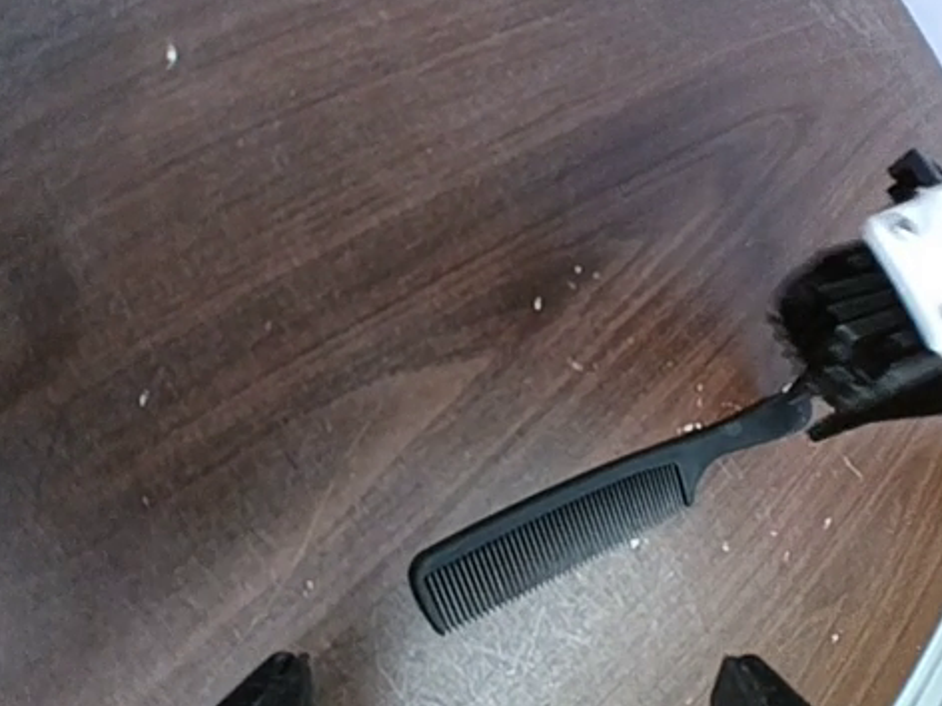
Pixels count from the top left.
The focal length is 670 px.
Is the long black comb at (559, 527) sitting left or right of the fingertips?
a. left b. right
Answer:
b
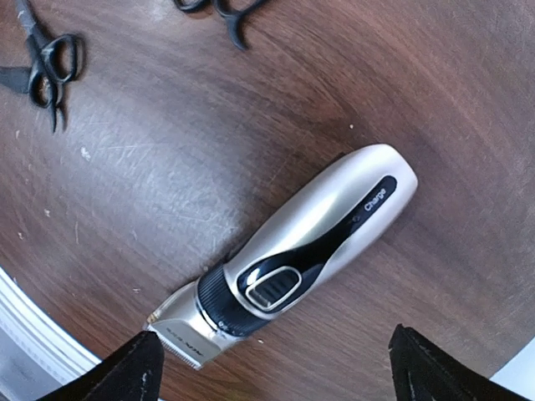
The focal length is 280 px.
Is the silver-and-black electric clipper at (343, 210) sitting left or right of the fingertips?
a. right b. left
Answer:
a
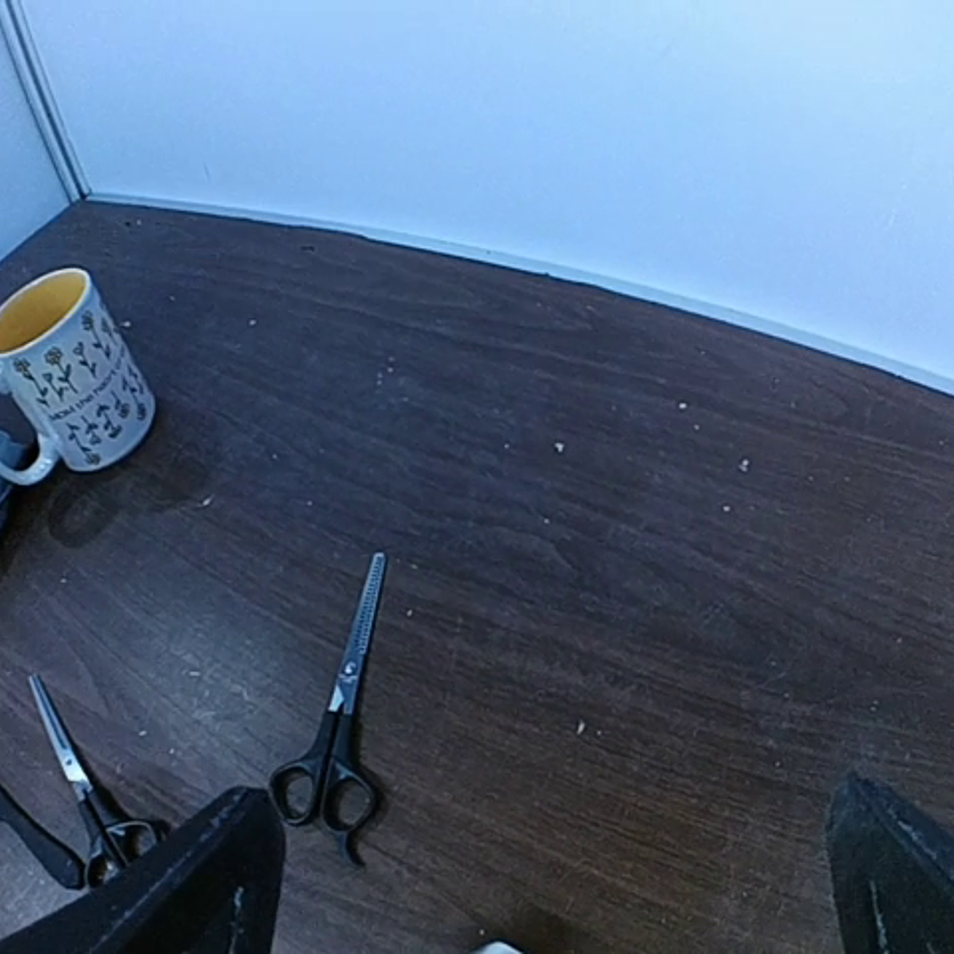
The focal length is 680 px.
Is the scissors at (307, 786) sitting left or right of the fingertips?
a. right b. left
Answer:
b
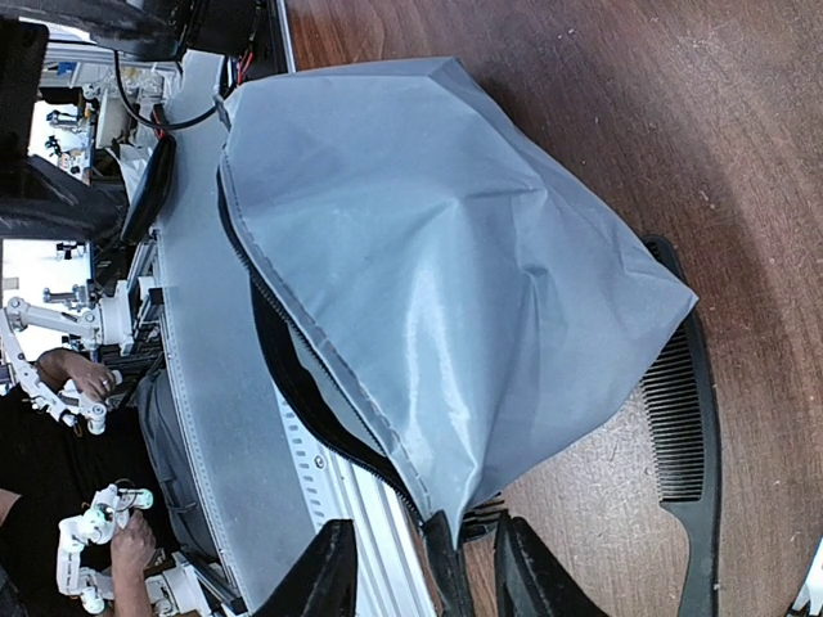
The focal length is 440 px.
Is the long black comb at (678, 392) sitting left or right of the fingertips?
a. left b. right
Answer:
b
